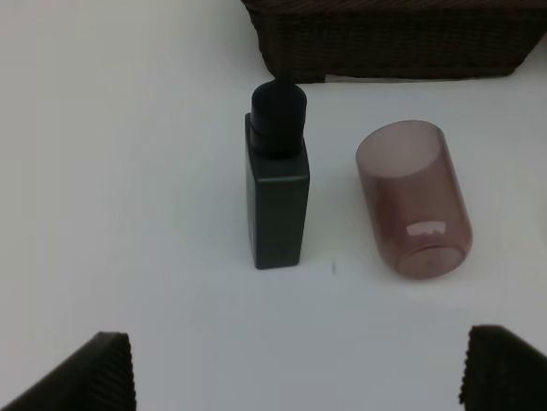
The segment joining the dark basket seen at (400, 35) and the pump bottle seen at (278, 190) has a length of 23 cm.
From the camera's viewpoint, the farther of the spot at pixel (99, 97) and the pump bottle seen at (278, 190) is the spot at pixel (99, 97).
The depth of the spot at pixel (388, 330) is 39 cm.
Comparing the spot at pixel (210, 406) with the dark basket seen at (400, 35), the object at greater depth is the dark basket seen at (400, 35).
